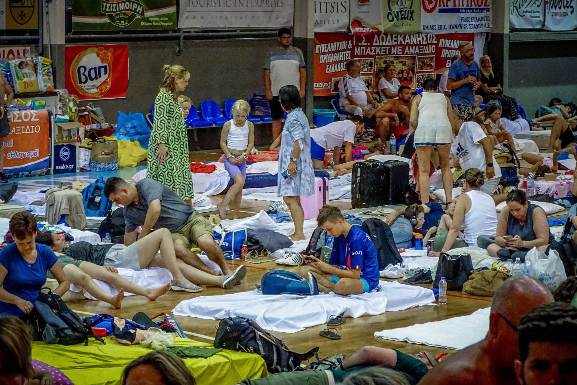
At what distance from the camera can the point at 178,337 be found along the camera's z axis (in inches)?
452

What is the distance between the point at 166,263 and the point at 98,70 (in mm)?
15083

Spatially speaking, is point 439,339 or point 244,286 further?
point 244,286

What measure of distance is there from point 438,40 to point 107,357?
29.7 meters

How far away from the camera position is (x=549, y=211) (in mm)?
21100

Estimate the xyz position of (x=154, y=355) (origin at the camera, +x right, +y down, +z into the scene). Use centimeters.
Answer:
(-42, 50, 538)

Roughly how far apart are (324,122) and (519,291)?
29.4 meters

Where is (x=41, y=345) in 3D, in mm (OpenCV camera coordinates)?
(-1575, 978, 11121)

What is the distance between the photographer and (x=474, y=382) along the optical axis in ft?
16.3

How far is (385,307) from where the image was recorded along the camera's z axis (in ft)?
45.0

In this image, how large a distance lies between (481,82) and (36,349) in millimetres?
26741

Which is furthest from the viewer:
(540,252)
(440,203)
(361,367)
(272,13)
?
(272,13)

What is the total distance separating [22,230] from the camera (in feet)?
37.4

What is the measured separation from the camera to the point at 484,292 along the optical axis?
47.4ft

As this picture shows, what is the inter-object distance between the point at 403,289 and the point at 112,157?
44.1ft

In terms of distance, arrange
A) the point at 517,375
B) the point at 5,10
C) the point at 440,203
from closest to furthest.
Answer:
the point at 517,375 → the point at 440,203 → the point at 5,10

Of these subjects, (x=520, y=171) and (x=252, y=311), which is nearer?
(x=252, y=311)

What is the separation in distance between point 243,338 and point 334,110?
79.8ft

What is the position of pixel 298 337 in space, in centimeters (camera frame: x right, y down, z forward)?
(7, 103, 1240)

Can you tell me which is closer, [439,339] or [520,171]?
[439,339]

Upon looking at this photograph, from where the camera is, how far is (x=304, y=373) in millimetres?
9485

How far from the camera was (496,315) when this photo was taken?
4.89 metres

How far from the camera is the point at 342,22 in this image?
116 feet
